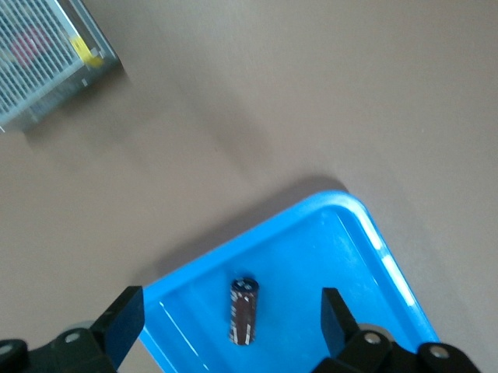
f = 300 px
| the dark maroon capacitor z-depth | 0.300 m |
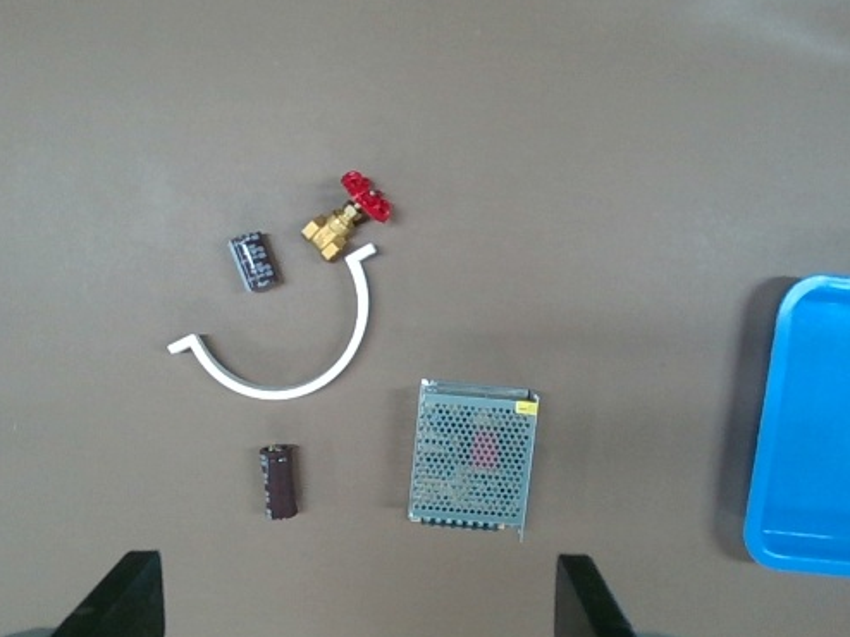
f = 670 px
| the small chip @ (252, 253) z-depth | 0.567 m |
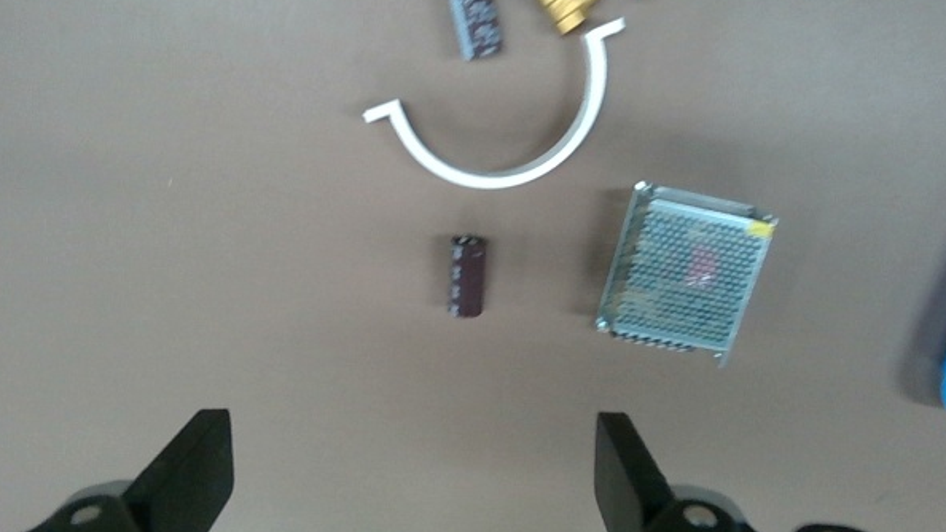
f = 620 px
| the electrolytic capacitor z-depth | 0.487 m |
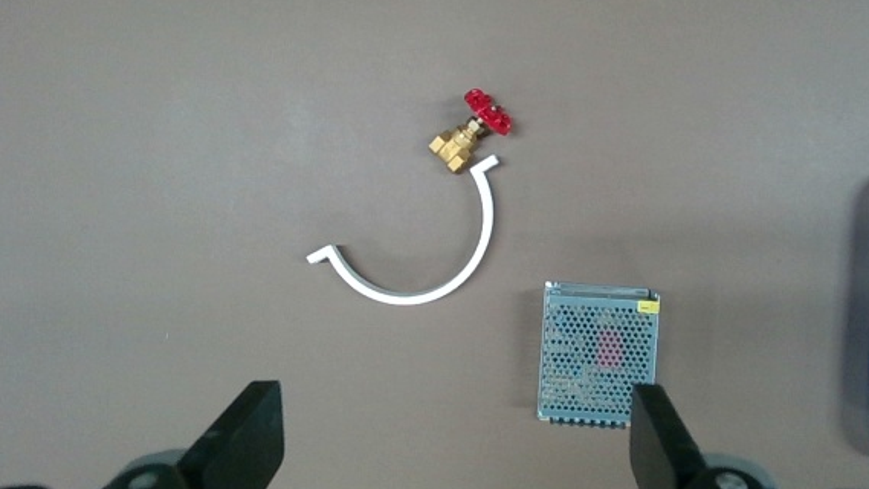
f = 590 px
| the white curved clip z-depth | 0.546 m |
